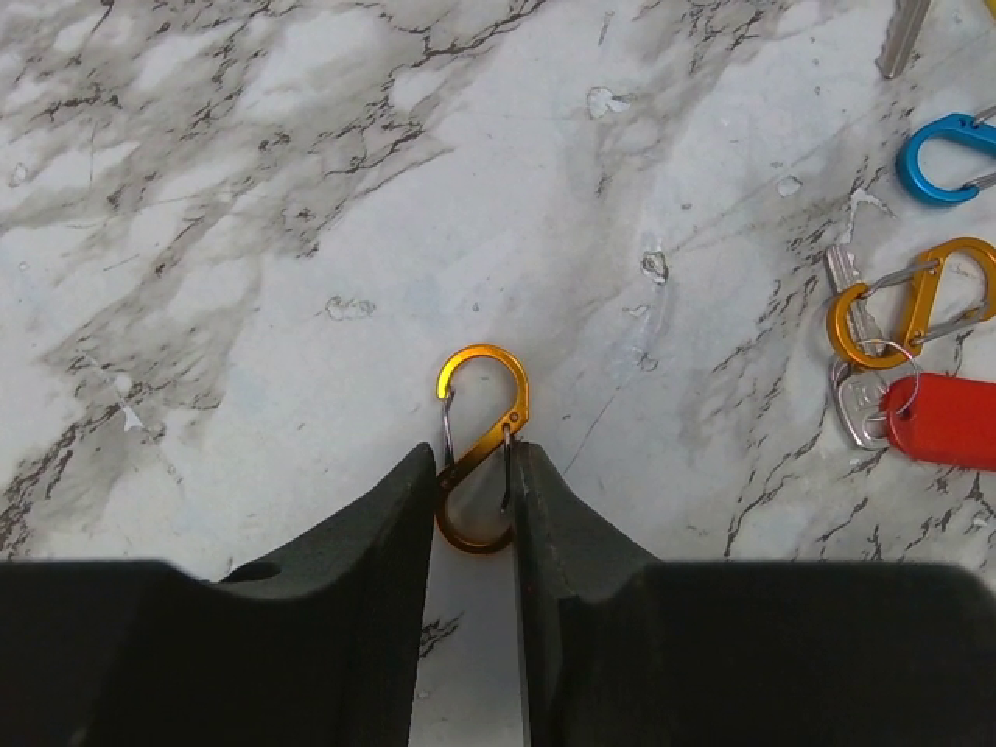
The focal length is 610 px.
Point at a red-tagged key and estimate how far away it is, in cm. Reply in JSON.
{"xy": [950, 424], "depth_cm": 15.0}
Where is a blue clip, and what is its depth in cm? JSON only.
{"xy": [970, 131], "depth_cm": 15.5}
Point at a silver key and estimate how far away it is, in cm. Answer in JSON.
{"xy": [911, 27], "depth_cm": 16.0}
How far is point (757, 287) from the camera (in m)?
0.156
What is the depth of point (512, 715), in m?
0.149
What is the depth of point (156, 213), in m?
0.156
